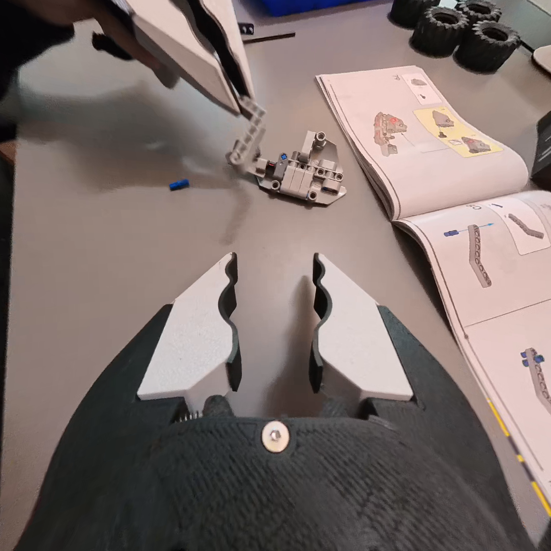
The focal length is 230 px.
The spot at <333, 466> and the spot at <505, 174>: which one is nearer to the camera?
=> the spot at <333, 466>
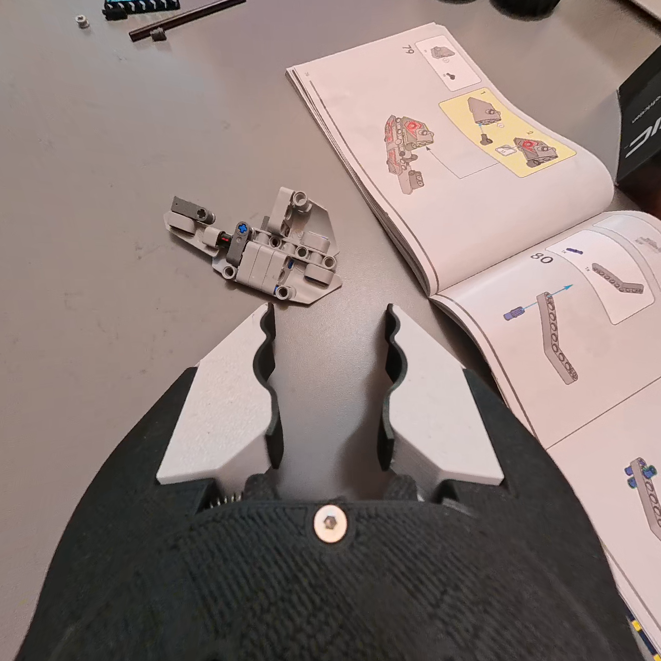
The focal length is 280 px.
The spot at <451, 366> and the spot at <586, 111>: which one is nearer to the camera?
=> the spot at <451, 366>
